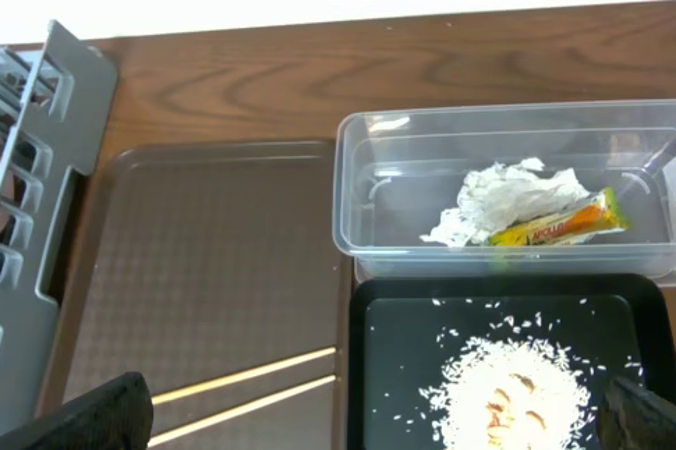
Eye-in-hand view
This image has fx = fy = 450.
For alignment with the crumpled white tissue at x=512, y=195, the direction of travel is right.
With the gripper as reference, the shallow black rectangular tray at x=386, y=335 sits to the right.
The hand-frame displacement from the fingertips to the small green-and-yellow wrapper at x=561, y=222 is 0.179 meters to the right, 0.082 meters down and 0.326 meters forward.
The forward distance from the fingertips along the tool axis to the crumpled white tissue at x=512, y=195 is 0.349 meters.
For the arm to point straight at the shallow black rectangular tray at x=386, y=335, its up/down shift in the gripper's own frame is 0.182 meters down.
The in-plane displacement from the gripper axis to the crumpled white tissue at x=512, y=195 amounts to 0.137 meters to the right and 0.064 meters down.
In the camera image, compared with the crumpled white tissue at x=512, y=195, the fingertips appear lower.
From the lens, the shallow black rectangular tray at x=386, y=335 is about 0.430 meters away.
